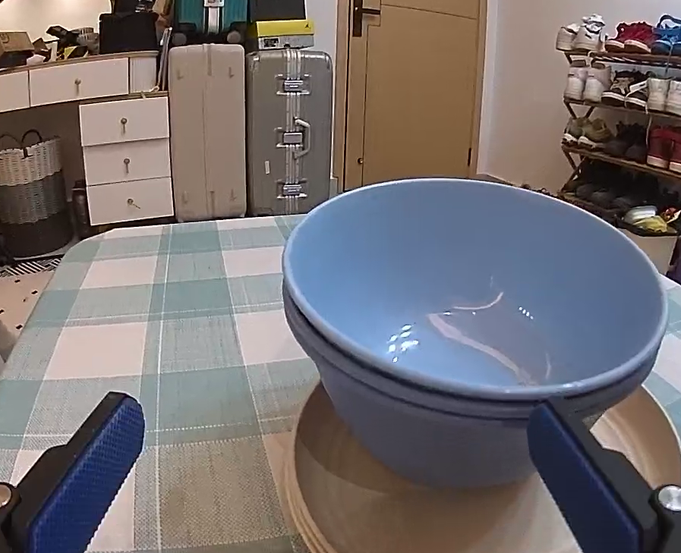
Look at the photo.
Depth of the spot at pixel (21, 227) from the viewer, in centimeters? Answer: 191.7 cm
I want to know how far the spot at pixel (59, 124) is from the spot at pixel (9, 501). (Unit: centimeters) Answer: 252.9 cm
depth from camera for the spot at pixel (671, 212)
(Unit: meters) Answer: 1.567 m
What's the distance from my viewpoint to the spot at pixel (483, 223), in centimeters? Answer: 31.1 cm
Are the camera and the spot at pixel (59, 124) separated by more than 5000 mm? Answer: no
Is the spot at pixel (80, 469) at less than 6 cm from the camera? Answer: no
